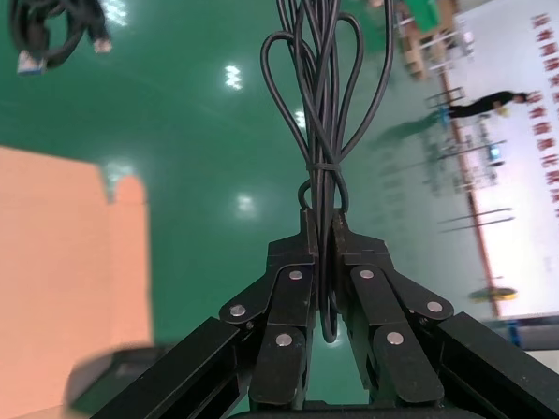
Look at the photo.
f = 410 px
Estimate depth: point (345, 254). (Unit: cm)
Point (345, 254) sits about 12.3 cm away.
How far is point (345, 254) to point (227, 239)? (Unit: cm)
They're about 66.1 cm apart.
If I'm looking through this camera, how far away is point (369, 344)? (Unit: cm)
Close to 9.2 cm.
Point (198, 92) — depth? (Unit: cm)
Roughly 83.1 cm.
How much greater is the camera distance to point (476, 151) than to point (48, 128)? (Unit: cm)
Something like 377.2 cm.
